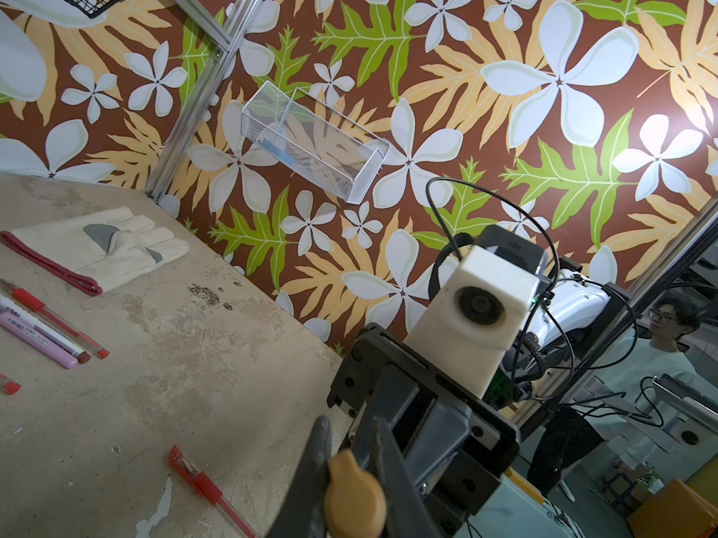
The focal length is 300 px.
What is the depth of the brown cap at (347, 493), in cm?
6.3
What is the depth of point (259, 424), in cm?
39.4
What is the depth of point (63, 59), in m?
0.48
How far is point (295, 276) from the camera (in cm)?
75.7
